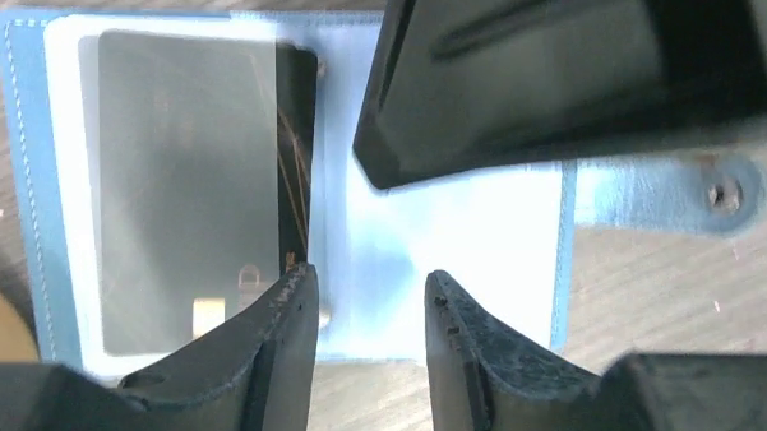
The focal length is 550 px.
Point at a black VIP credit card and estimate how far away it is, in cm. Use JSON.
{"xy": [207, 100], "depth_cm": 14.8}
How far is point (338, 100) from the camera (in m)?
0.158
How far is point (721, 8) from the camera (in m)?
0.070
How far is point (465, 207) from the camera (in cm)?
16.8
